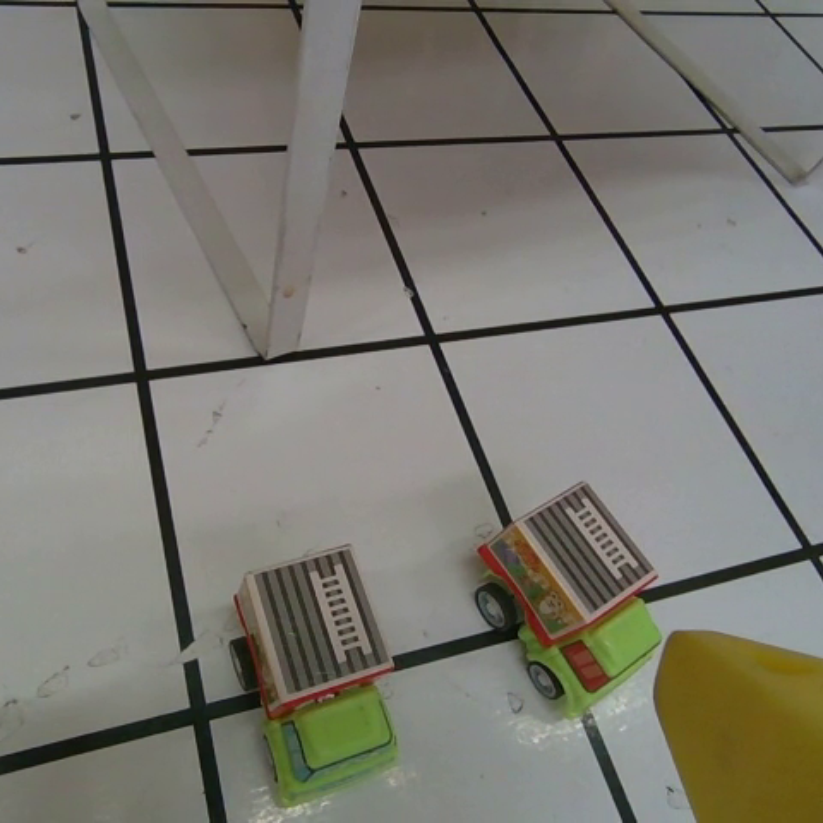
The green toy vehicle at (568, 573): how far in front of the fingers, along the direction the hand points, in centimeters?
6.0 cm.
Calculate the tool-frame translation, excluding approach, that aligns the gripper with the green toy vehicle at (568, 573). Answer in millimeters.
60 mm right, 34 mm down.
